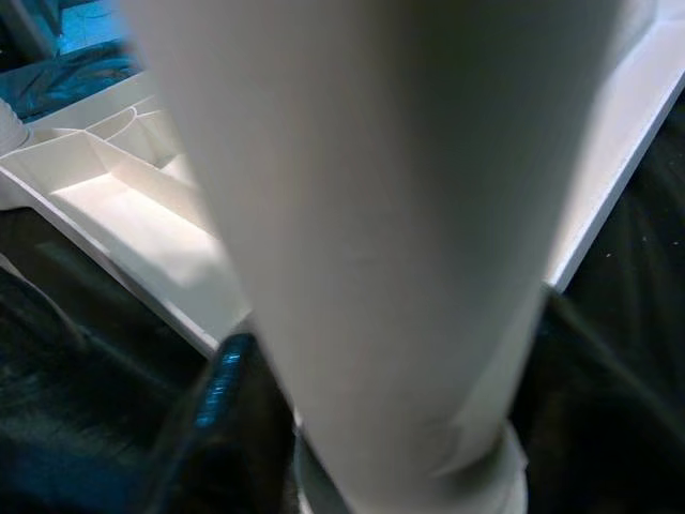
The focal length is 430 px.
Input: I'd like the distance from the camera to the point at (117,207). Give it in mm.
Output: approx. 247 mm
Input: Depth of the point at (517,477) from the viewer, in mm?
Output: approx. 64 mm
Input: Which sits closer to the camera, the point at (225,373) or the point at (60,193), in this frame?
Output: the point at (225,373)
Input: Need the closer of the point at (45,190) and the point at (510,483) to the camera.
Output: the point at (510,483)
